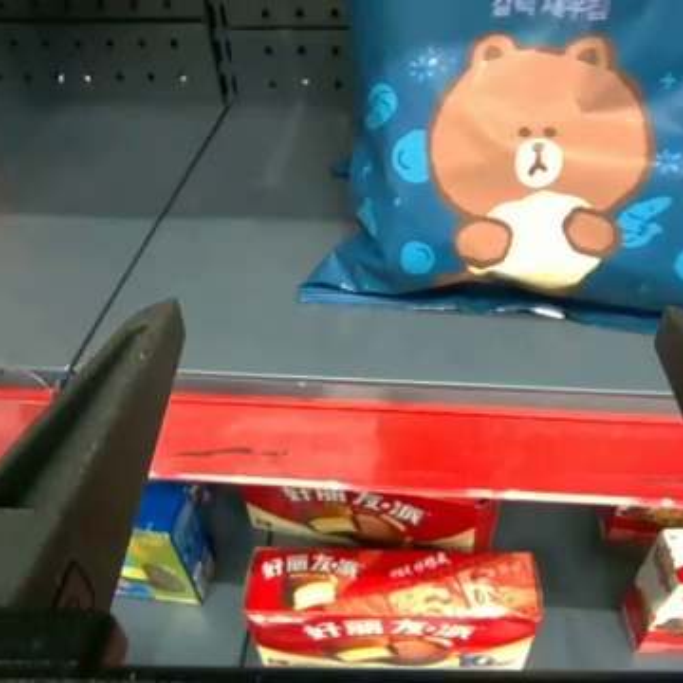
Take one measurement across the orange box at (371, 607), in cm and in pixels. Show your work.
True size ≈ 23.9 cm
Edge pixels: (247, 606), (539, 610)
Size in the image = sqrt((539 - 247)^2 + (610 - 606)^2) = 292 px
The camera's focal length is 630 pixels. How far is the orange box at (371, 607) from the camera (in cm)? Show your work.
Depth = focal length * true size / size in the image = 630 * 23.9 / 292 = 51.6 cm
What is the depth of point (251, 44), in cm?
44.5
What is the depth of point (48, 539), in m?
0.072
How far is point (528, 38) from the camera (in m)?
0.237
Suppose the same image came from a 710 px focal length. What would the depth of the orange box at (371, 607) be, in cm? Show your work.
Depth = focal length * true size / size in the image = 710 * 23.9 / 292 = 58.1 cm
